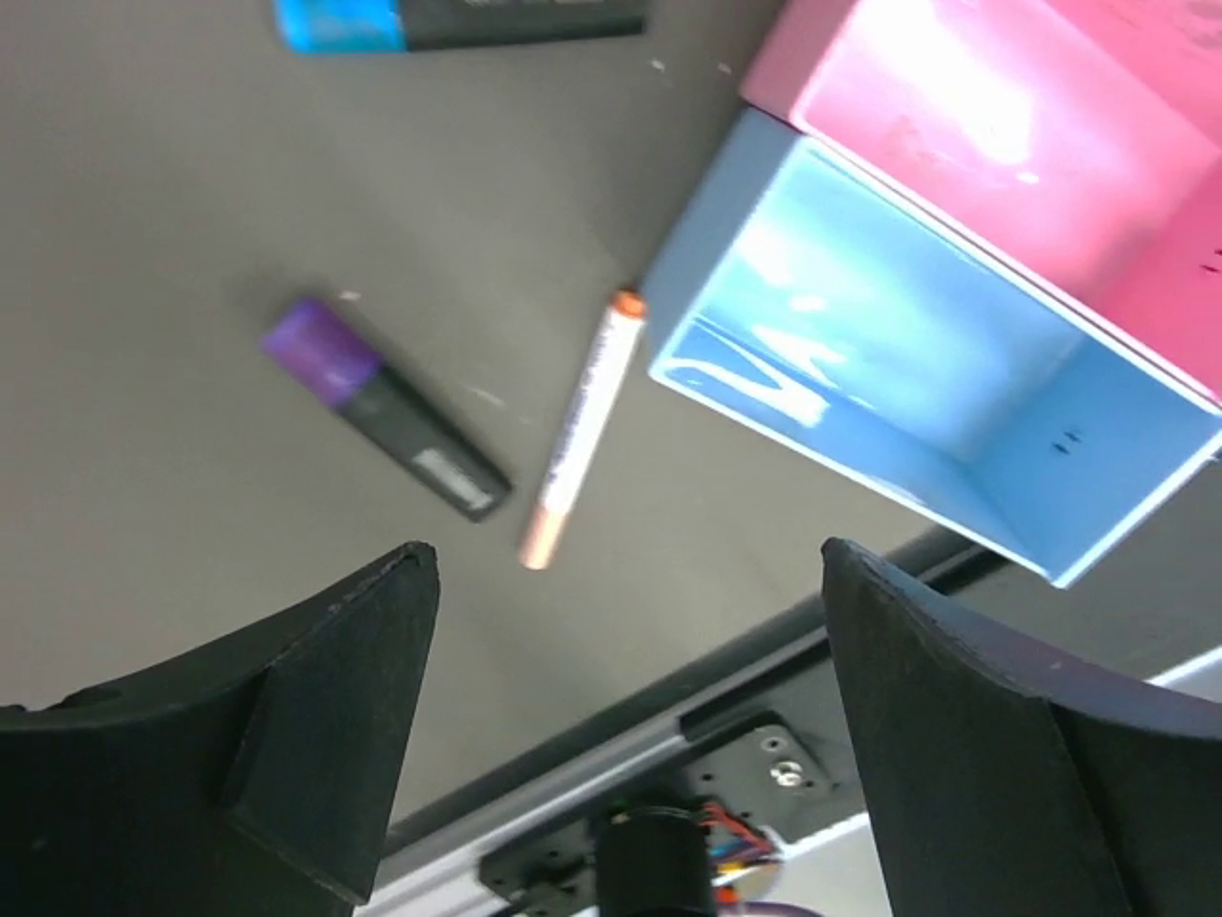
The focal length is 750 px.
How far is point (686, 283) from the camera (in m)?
0.22
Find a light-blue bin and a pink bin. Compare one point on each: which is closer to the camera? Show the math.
Light-blue bin: pixel (825, 314), depth ≈ 27.7 cm
Pink bin: pixel (1051, 123), depth ≈ 24.9 cm
Compare the depths: 24.9 < 27.7
Closer to the camera: pink bin
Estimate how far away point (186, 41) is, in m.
0.22
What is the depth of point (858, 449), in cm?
25.0
